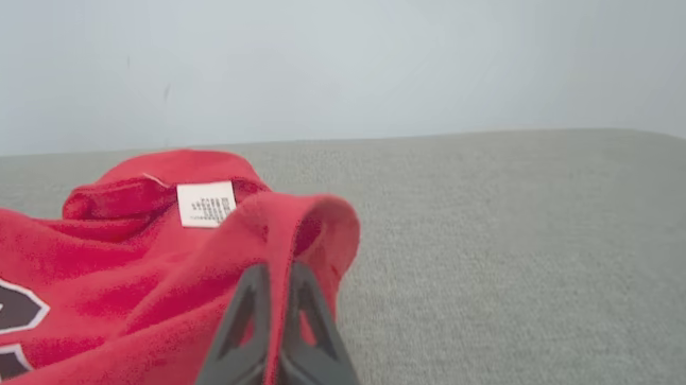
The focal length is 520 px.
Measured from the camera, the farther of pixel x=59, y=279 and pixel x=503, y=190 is pixel x=503, y=190.
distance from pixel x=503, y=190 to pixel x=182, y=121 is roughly 0.372 m
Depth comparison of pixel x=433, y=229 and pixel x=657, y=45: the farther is pixel x=657, y=45.
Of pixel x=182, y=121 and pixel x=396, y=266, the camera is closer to pixel x=396, y=266.
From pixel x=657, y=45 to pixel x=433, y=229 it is 0.411 m.
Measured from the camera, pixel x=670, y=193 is 0.349 m away.
